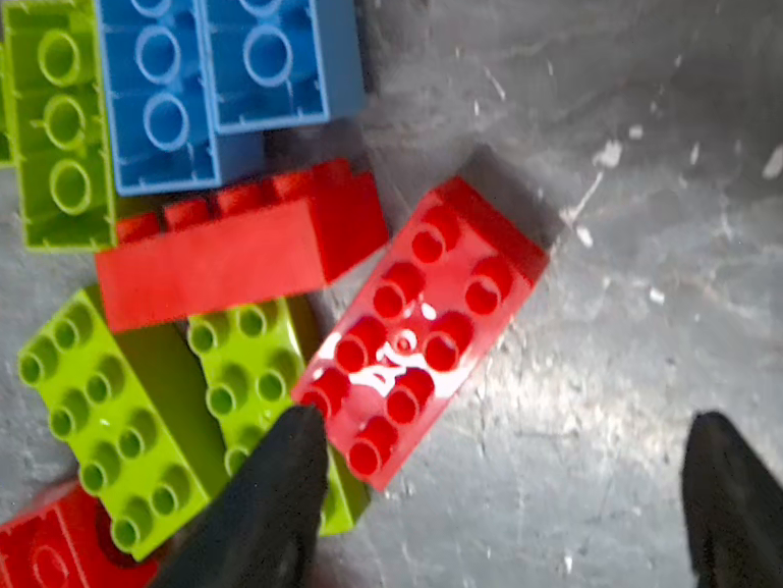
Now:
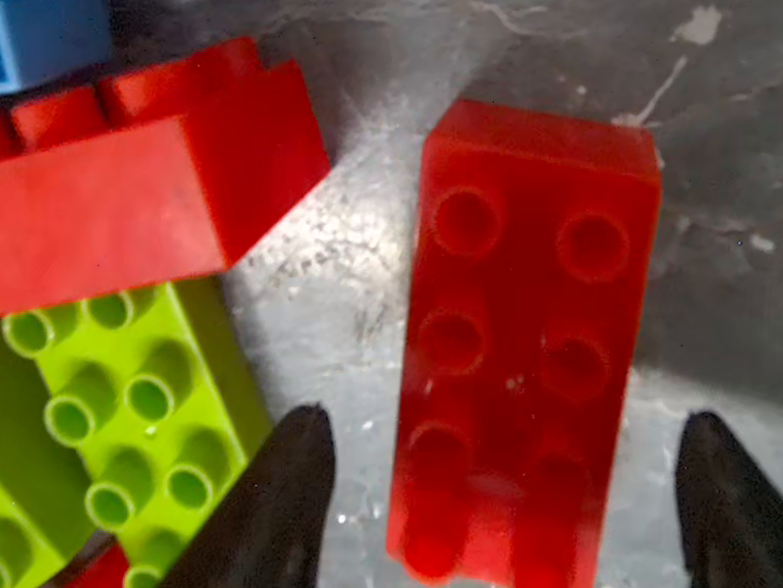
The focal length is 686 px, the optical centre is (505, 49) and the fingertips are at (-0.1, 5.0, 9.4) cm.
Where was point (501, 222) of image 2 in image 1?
[444, 252]
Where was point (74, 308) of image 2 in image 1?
[232, 322]
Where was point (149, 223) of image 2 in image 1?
[285, 260]
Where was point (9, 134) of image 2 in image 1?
[212, 207]
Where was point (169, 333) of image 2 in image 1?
[284, 345]
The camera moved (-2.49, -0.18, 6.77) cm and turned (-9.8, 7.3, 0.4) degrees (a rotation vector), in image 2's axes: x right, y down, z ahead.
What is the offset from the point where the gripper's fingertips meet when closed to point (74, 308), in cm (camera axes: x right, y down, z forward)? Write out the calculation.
Same point in image 1: (232, 322)
Lens distortion: small, but non-square pixels can throw off triangulation
Depth ≈ 11.5 cm
Right of the camera ≈ -7.2 cm
Down from the camera ≈ 4.1 cm
Offset = (right, down, depth) - fingertips = (-7.2, 4.1, 11.5) - (-0.1, 5.0, 9.4) = (-7.1, -0.9, 2.1) cm
Between the fingers? no
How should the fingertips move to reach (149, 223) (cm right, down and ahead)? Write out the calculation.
Same point in image 1: (285, 260)
Lens distortion: small, but non-square pixels can throw off triangulation
Depth ≈ 8.4 cm
Right of the camera = (x - centre x) × depth / focal length = (149 - 505) × 8.4 / 686 = -4.4 cm
Down from the camera = (y - centre y) × depth / focal length = (223 - 49) × 8.4 / 686 = 2.1 cm
Offset = (right, down, depth) - fingertips = (-4.4, 2.1, 8.4) - (-0.1, 5.0, 9.4) = (-4.3, -2.9, -1.0) cm
Between the fingers? no
